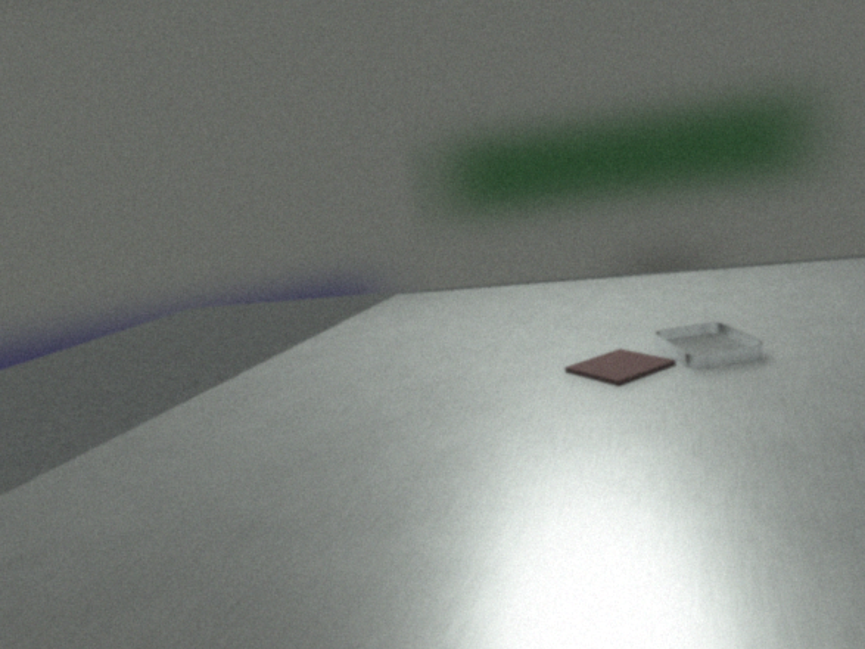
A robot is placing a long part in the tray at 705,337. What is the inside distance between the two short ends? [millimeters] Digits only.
111
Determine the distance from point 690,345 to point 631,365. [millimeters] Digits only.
93
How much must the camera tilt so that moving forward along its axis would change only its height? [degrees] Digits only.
78
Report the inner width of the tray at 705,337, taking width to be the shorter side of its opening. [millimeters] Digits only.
76
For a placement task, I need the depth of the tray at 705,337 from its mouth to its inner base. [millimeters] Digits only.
12
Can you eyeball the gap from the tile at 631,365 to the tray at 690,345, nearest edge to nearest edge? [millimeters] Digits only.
6
